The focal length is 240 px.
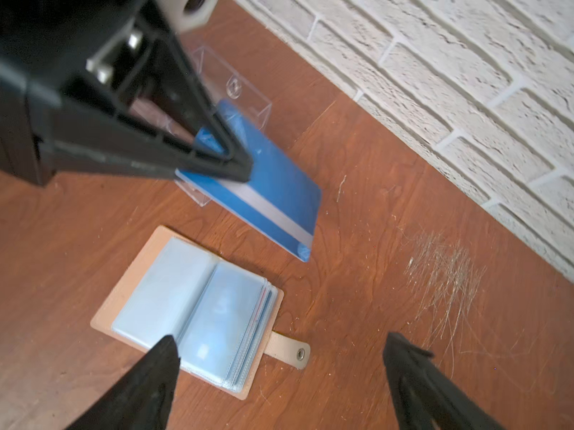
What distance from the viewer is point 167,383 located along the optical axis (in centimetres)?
8.5

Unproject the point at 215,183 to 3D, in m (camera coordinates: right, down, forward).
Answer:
(-0.036, -0.015, 0.120)

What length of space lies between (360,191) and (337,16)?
0.26 m

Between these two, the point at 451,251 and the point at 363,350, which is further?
the point at 451,251

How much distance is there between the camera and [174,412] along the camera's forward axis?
0.716 feet

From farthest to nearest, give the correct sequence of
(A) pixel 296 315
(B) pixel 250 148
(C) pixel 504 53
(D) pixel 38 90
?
(C) pixel 504 53 > (A) pixel 296 315 > (B) pixel 250 148 > (D) pixel 38 90

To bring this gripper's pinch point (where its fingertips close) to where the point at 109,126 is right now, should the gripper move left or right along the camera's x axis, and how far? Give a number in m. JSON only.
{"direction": "left", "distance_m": 0.063}

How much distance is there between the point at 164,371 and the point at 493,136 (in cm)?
49.4

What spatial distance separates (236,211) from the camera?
0.405 ft

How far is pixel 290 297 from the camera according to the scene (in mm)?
288

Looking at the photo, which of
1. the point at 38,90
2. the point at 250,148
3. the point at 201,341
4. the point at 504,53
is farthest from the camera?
the point at 504,53

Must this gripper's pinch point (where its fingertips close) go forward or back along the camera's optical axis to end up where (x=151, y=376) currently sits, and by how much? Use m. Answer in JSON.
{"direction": "back", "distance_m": 0.022}

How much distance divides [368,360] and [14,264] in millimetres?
376

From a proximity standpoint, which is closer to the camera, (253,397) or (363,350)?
(253,397)

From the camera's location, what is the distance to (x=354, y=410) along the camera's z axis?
0.868ft

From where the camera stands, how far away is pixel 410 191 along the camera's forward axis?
0.41 metres

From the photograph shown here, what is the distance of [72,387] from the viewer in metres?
0.20

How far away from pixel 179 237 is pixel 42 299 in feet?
0.41

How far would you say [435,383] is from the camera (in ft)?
0.23

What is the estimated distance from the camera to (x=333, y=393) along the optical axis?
26.4cm

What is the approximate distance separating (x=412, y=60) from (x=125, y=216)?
0.44 m

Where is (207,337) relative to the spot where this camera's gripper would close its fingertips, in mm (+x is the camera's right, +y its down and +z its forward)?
(-72, 55, 126)

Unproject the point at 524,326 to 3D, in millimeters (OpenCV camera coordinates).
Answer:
(363, 159, 378)

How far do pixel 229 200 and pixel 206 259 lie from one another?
0.510 ft

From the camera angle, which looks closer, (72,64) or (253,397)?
(72,64)

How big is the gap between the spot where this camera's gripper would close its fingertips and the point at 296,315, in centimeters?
19.6

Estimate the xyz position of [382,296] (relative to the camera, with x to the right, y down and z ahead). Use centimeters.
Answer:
(12.6, 10.1, 32.3)
